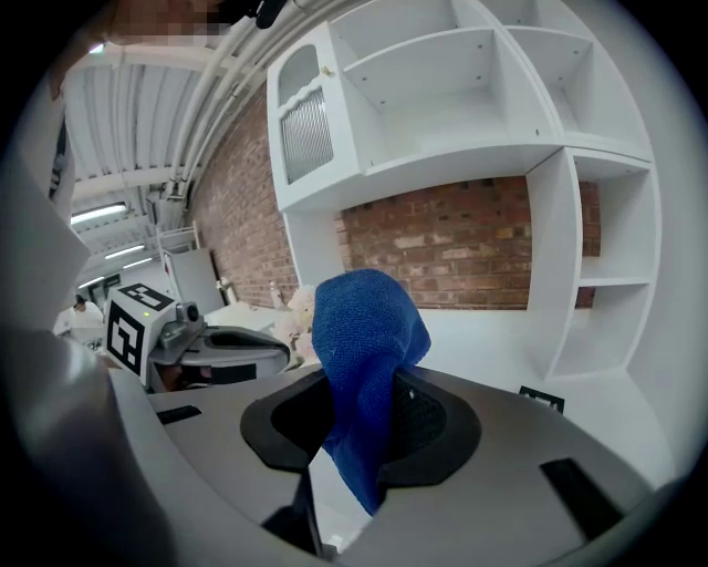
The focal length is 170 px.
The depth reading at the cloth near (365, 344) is eight centimetres.
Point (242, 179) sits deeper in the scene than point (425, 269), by forty-one centimetres.
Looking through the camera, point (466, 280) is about fifty-six centimetres away.
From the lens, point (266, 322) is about ninety-six centimetres away.
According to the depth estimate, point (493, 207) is forty-four centimetres from the camera.
